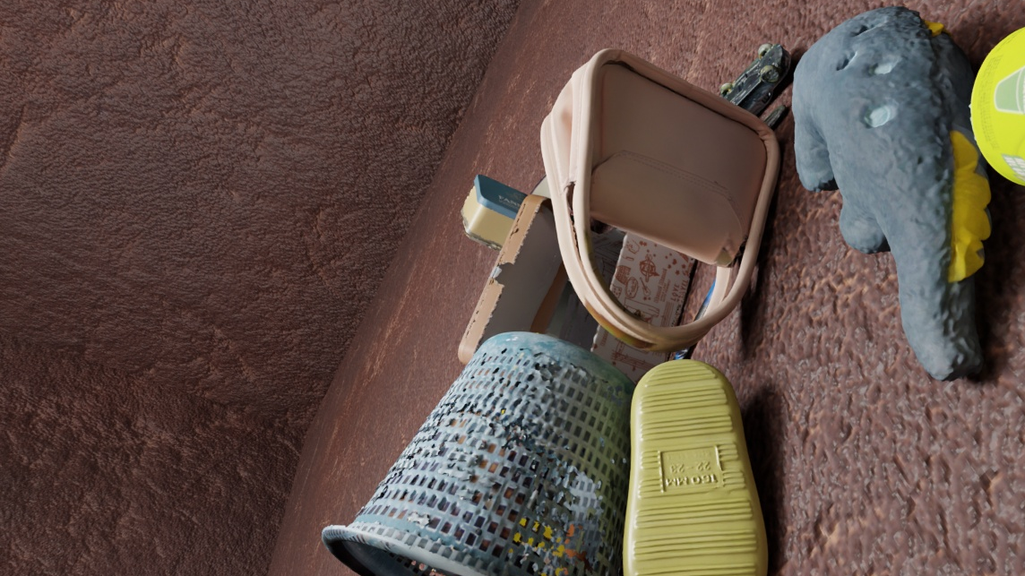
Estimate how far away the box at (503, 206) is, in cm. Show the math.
Edges: (467, 195), (548, 195)
Physical size ≈ 10.2 cm
Size in the image = 548 - 467 = 81 px
Focal length ≈ 820 px
Depth = focal length × physical size / size in the image = 820 × 10.2 / 81 = 103.3 cm
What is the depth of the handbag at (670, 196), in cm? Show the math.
Edges: (647, 62), (647, 351)
Physical size ≈ 23.4 cm
Size in the image = 351 - 62 = 289 px
Depth = focal length × physical size / size in the image = 820 × 23.4 / 289 = 66.4 cm
